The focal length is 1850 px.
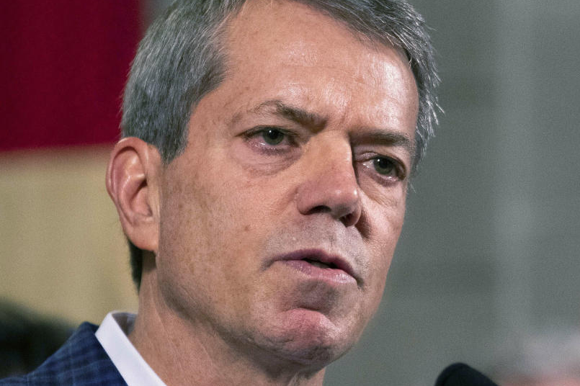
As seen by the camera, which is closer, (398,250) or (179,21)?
(179,21)

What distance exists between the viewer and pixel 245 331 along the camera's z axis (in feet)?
12.3

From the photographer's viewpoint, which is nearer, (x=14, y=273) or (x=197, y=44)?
(x=197, y=44)

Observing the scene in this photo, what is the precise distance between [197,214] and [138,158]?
43cm

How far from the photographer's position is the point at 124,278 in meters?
10.3

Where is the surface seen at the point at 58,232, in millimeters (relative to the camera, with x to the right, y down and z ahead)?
(-1317, 227, 10497)

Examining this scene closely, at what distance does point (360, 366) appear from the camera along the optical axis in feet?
33.3

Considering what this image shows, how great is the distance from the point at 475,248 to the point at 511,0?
56.9 inches

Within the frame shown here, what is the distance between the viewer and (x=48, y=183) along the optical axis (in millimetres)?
10832

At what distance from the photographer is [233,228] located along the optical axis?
3.80 m

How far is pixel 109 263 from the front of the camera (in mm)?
10307

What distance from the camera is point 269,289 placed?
371 centimetres

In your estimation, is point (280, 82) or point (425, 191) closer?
point (280, 82)

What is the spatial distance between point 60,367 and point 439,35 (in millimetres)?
6624

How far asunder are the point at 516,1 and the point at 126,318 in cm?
629

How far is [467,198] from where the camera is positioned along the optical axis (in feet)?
33.8

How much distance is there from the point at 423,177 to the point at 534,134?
2.37 ft

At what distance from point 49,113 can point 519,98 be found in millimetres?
2710

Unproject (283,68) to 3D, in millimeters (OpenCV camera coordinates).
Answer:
(-14, -265, 3933)

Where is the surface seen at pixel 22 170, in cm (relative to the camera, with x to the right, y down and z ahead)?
(-157, -13, 1086)

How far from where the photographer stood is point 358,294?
3.93 meters
